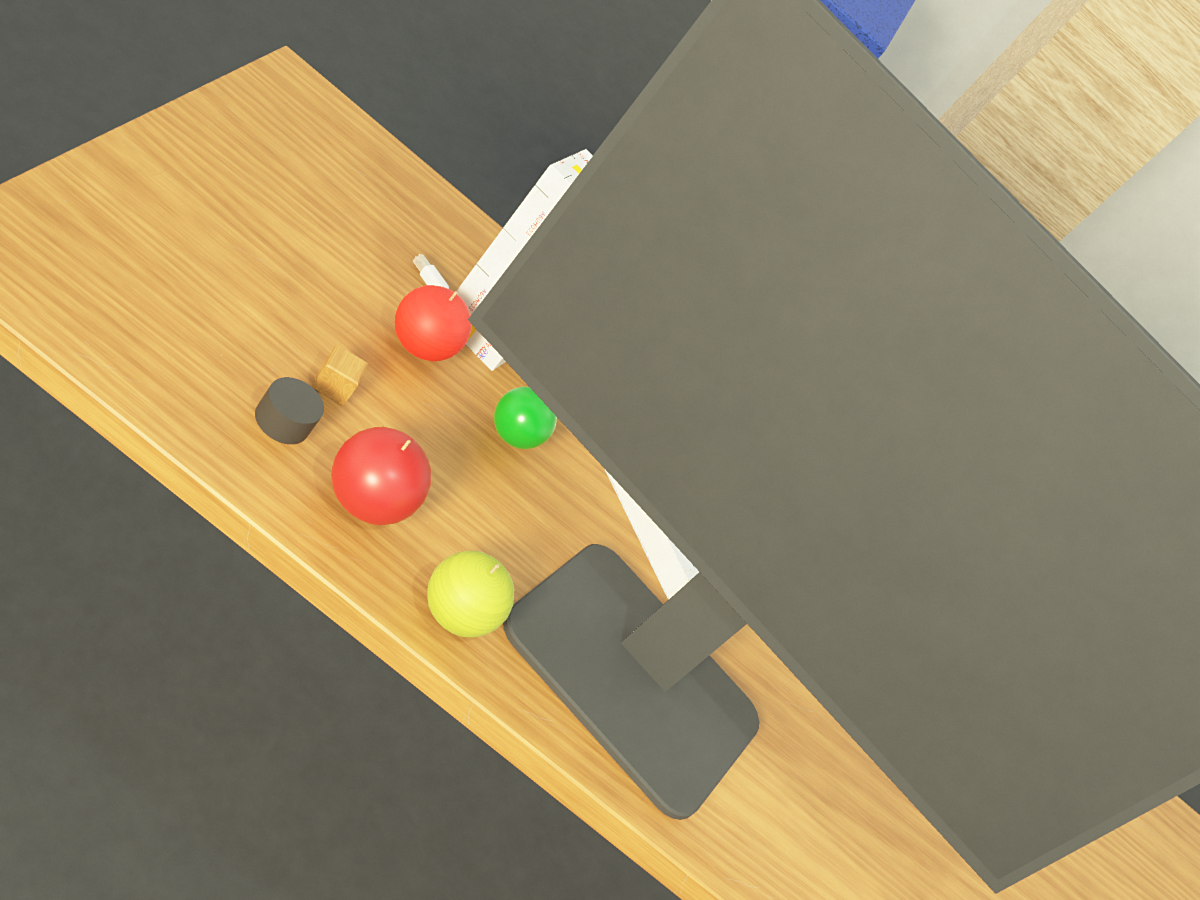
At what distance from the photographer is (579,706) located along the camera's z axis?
3.443 feet

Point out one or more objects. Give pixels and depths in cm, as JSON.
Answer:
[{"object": "cube", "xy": [339, 375], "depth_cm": 109.7}, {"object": "plug", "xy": [429, 272], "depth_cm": 128.1}]

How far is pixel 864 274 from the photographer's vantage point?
893 millimetres

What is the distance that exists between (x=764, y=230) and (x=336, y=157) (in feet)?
1.895

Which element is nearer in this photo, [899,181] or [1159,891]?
[899,181]

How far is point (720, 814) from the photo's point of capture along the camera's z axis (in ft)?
3.544

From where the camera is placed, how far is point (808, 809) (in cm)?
114.4

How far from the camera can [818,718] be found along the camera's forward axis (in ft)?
4.025

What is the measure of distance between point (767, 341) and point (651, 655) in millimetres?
307

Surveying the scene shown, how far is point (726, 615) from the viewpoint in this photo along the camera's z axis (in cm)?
105.8

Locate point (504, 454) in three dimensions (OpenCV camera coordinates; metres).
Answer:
(-0.086, 0.004, 1.200)

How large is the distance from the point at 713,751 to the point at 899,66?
328.9 centimetres

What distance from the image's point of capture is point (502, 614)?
1011 mm

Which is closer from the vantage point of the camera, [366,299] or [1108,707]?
[1108,707]

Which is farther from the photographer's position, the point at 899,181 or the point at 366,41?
the point at 366,41

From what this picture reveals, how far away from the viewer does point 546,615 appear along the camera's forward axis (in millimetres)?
1091

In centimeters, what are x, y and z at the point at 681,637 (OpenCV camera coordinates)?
(6.7, 15.3, 108.8)

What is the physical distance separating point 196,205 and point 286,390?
0.230m
